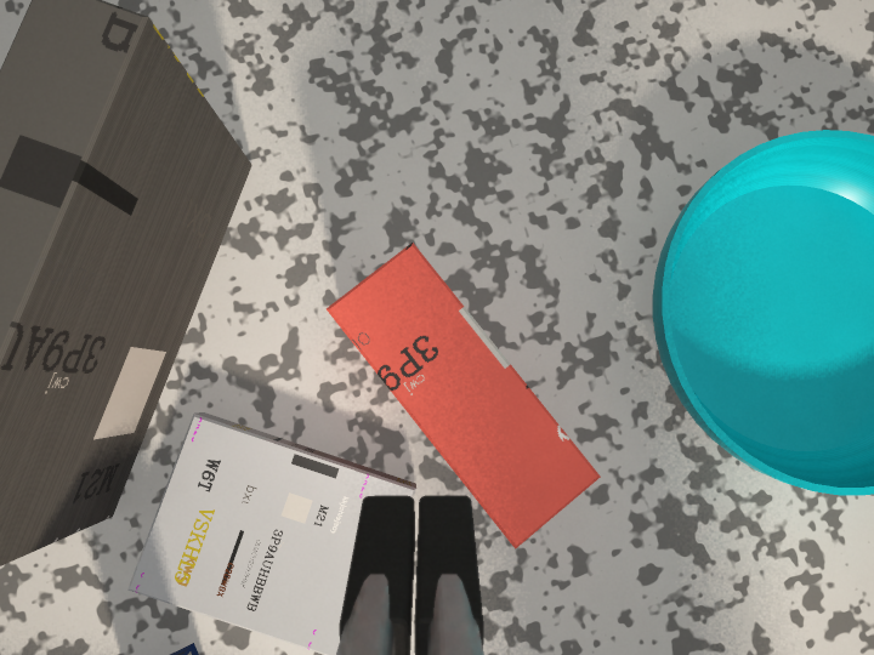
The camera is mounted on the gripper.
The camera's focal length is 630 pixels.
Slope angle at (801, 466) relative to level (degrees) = 57
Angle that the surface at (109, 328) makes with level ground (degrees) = 90
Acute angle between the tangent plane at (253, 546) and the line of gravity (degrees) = 90
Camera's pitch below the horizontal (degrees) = 84
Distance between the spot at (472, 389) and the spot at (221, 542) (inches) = 3.8
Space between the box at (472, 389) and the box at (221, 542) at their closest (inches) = 0.5
